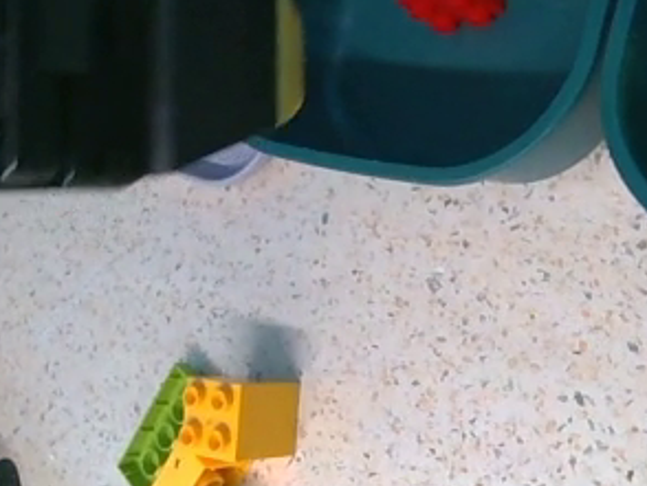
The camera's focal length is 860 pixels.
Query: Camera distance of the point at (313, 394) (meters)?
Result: The depth is 0.378 m.
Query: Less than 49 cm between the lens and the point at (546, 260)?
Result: Yes.
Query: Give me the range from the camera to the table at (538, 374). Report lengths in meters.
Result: The camera is 0.317 m from the table at (538, 374).
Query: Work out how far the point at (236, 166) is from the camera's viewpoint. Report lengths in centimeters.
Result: It's roughly 41.7 cm from the lens.
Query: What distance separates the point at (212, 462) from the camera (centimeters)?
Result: About 36.9 cm.
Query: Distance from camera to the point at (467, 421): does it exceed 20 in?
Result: No.
